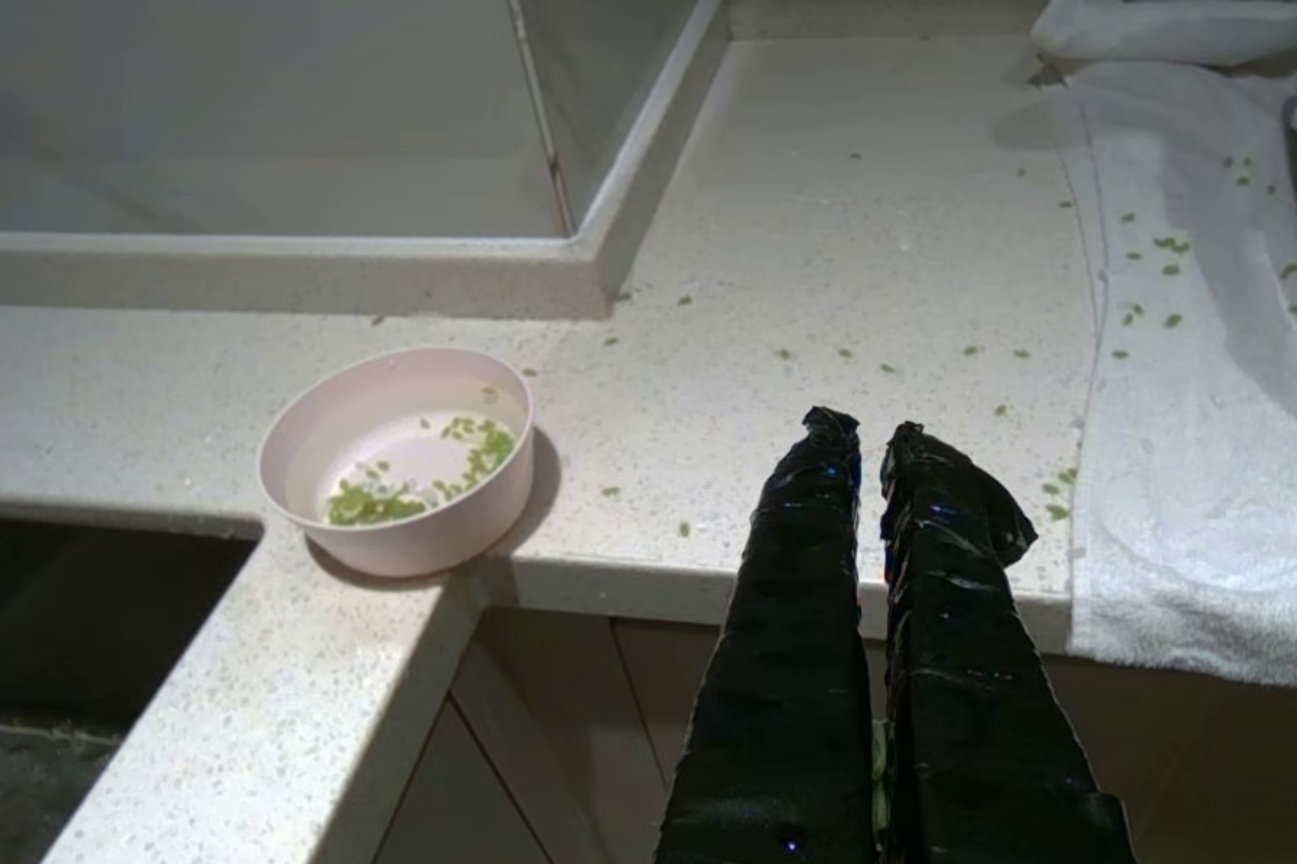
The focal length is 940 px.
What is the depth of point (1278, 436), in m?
0.426
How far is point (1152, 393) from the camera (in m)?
0.449
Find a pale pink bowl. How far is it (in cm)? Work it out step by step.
Position in the image: (374, 413)
Opposite edges: (258, 462), (531, 462)
Span in pixels = 531 - 258 = 273 px
Actual span ≈ 11.5 cm
Depth = focal length · actual span / span in pixels = 940 · 11.5 / 273 = 39.6 cm
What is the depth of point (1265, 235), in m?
0.531
